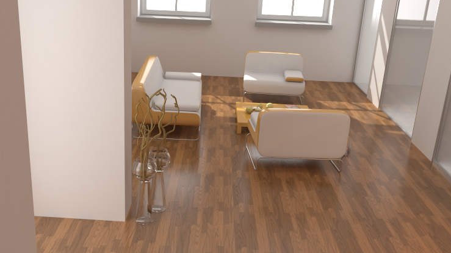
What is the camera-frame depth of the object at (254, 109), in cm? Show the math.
Edges: (246, 112), (261, 108)
Physical size parallel to the image plane ≈ 21.0 cm
Size in pixels = √((261 − 246)² + (112 − 108)²) = 16 px
Focal length ≈ 540 px
Distance = focal length × physical size ÷ size in pixels = 540 × 21.0 ÷ 16 = 708.8 cm
